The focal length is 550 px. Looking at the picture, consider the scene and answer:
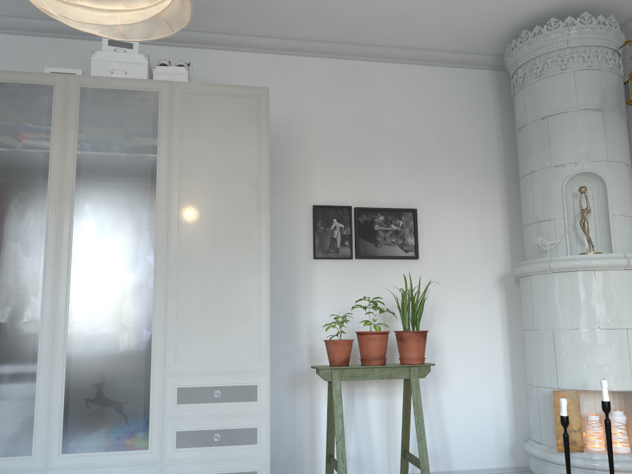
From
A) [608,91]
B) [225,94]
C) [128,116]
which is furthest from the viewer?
[128,116]

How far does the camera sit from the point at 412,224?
3.56m

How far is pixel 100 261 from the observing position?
501 cm

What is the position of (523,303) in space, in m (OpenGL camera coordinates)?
(1.24, -0.34, -3.27)

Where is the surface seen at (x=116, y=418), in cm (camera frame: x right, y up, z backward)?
(-169, -146, -464)

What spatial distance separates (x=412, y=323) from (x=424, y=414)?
0.74 meters

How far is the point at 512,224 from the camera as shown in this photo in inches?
146

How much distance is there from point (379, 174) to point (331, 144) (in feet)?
1.24

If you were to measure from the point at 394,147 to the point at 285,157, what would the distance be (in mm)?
737

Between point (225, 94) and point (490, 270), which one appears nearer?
point (225, 94)

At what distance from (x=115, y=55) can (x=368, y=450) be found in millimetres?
2628

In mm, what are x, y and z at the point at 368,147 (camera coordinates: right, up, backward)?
(347, 657, -3600)

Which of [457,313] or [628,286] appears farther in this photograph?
[457,313]

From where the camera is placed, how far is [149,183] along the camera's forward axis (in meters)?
5.49

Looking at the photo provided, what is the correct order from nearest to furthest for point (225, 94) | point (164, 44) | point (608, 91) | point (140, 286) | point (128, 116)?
point (225, 94)
point (608, 91)
point (164, 44)
point (140, 286)
point (128, 116)

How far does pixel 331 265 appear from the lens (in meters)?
3.44

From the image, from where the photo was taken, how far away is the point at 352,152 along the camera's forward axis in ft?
11.7

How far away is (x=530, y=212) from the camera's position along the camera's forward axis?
10.7ft

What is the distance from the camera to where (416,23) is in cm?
337

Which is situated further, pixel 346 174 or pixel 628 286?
pixel 346 174

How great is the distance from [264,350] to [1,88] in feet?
15.6

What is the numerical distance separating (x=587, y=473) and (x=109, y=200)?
15.2ft

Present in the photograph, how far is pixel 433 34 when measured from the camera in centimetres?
350
